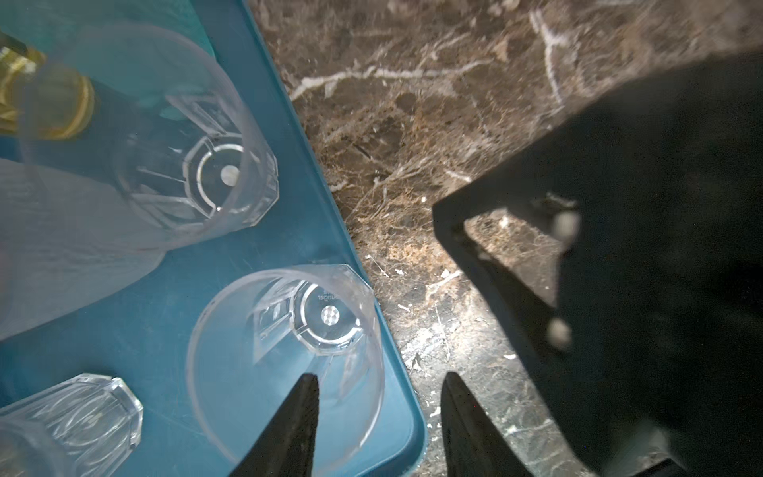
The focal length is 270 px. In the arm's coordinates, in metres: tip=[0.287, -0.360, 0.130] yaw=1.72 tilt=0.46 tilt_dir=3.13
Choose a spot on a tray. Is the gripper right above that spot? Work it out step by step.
Tray: pixel (125, 336)
Going straight down, the gripper lands at: (364, 307)
Gap right in the picture ≈ -0.173 m
Gap up in the picture ≈ -0.015 m
Picture right, in the arm's axes = (cos(yaw), sin(yaw)) = (cos(1.72), sin(1.72)) = (-0.149, 0.989)
Picture up, in the arm's axes = (-sin(yaw), cos(yaw)) = (-0.989, -0.149)
Move = gap right × picture right + gap up × picture up = -0.173 × (-0.149, 0.989) + (-0.015) × (-0.989, -0.149) = (0.041, -0.169) m
Target = tip + move = (0.287, -0.360) + (0.041, -0.169) = (0.328, -0.529) m
Length of the move = √(0.041² + (-0.169)²) = 0.174 m
Lined up (within 0.02 m)? 0.174 ≥ 0.02, so no
